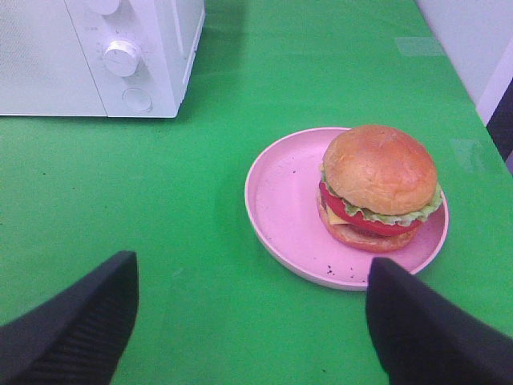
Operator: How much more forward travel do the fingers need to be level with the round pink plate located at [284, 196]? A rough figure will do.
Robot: Roughly 31 cm.
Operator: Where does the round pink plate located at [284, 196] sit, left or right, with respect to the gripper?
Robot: Right.
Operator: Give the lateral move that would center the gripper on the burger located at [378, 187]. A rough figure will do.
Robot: Right 11 cm.
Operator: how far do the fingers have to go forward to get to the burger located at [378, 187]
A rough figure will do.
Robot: Roughly 22 cm.
